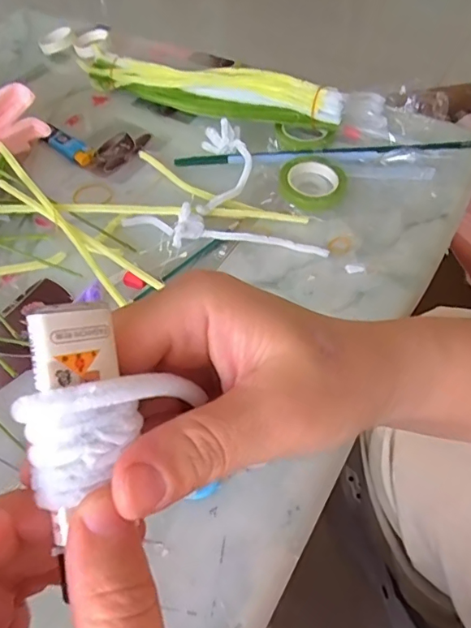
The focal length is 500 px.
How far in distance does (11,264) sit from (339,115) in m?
0.34

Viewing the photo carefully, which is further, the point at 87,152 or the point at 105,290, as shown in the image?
the point at 87,152

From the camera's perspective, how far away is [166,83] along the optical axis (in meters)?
0.56

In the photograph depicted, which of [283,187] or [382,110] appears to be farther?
[382,110]

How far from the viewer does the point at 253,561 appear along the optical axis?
29.7cm

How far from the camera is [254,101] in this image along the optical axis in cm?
52.5

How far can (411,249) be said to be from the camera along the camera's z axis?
0.44 m

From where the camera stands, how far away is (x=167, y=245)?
451 millimetres

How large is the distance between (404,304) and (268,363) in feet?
0.96

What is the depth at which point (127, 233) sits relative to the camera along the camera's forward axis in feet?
1.52

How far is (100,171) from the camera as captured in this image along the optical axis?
0.53m

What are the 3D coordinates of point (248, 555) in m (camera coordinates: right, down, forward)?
(0.008, 0.144, 0.299)

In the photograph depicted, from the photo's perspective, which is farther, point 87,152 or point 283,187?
point 87,152

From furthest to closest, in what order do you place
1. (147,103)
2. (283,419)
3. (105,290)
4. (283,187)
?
(147,103) > (283,187) > (105,290) > (283,419)

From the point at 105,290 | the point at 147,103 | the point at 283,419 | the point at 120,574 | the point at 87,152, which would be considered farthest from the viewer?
the point at 147,103

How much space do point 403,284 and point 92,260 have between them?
10.32 inches

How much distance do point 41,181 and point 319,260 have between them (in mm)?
318

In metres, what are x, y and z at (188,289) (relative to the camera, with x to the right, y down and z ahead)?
(-0.015, -0.008, 0.159)

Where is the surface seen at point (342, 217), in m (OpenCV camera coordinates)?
(0.096, -0.088, 0.453)

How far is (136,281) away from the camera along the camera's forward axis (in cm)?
41.8

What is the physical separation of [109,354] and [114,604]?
0.203 feet

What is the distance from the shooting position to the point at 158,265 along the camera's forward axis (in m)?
0.44

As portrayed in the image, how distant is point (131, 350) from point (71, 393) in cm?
2.6
